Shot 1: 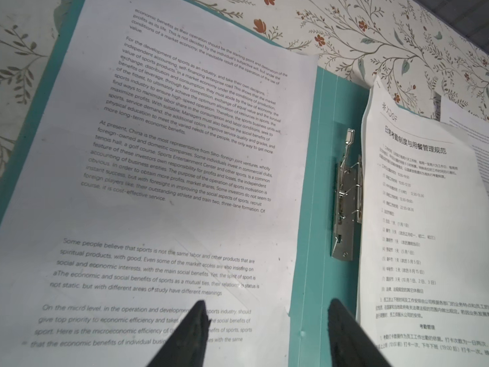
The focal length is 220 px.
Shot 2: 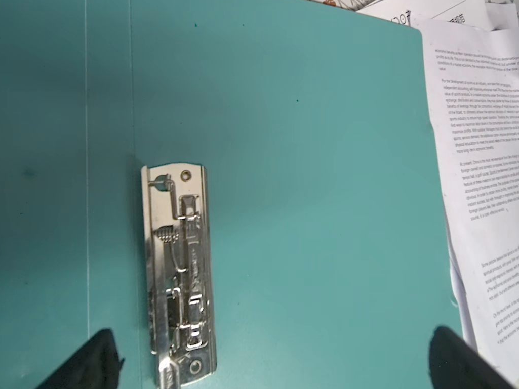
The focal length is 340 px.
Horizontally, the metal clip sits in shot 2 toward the left.
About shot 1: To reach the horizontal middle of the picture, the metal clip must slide left.
